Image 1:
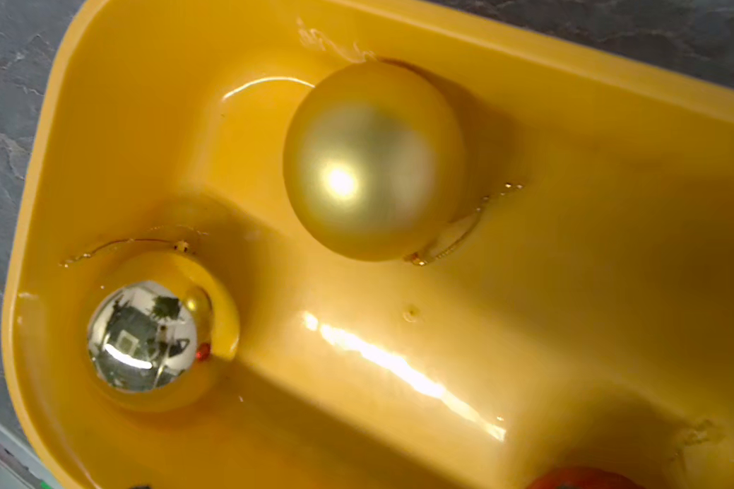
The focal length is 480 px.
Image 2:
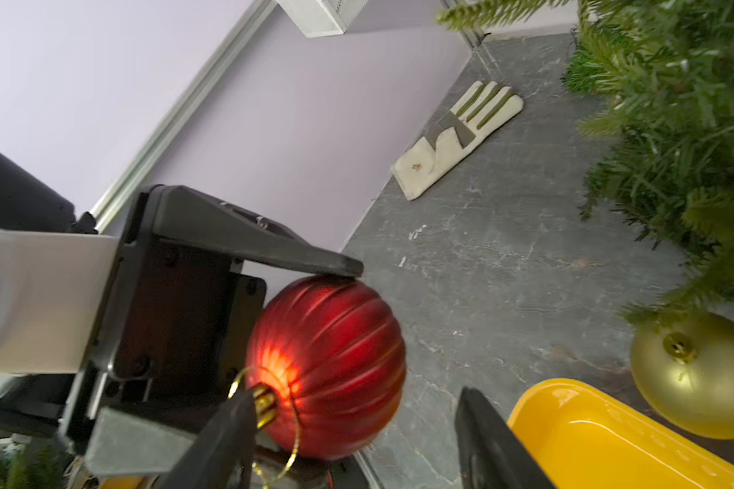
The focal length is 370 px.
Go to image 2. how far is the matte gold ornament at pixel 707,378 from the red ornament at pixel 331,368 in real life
I'd say 18 cm.

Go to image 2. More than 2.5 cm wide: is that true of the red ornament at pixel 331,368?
Yep

